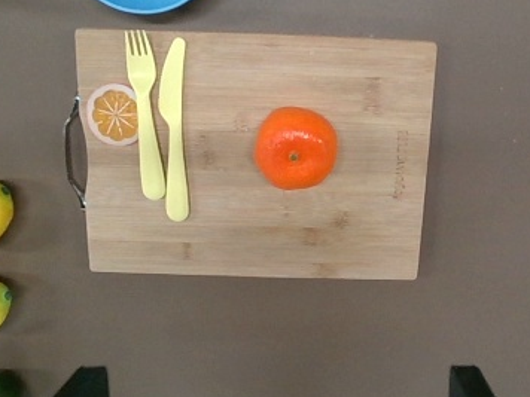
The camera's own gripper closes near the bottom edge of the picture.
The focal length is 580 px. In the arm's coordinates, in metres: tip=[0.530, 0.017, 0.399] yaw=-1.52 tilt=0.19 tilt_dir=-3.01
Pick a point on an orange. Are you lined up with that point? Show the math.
Orange: at (298, 143)
Spot straight below the gripper: (298, 125)
Gap right in the image ≈ -0.001 m
Gap up in the image ≈ -0.014 m
Image right, in the arm's axes = (cos(yaw), sin(yaw)) = (cos(-1.52), sin(-1.52)) = (0.051, -0.999)
Image up, in the arm's axes = (-sin(yaw), cos(yaw)) = (0.999, 0.051)
Move = gap right * image right + gap up * image up = -0.001 * (0.051, -0.999) + (-0.014) * (0.999, 0.051) = (-0.014, 0.000) m
New position = tip + move = (0.530, 0.017) + (-0.014, 0.000) = (0.516, 0.017) m
Distance to move = sqrt((-0.014)^2 + 0.000^2) = 0.014 m
Lined up (within 0.02 m)? 0.014 < 0.02, so yes
